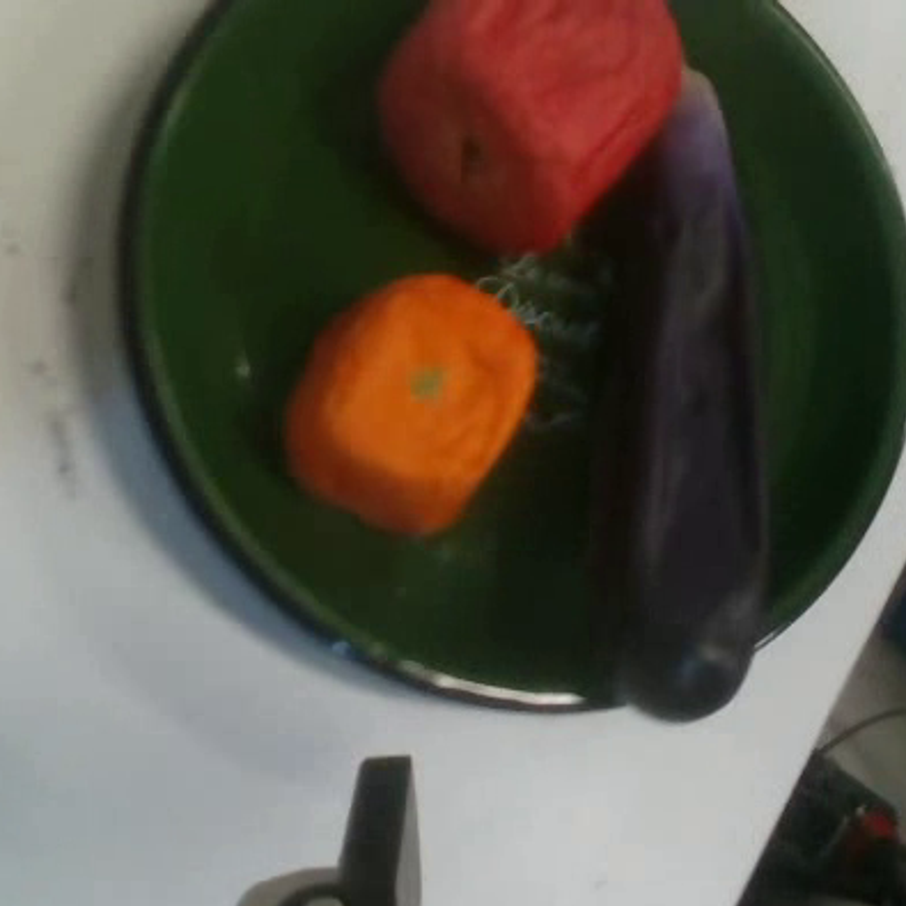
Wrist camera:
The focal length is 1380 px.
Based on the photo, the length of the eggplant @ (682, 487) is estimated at 174 millimetres.
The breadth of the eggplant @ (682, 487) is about 41 millimetres.
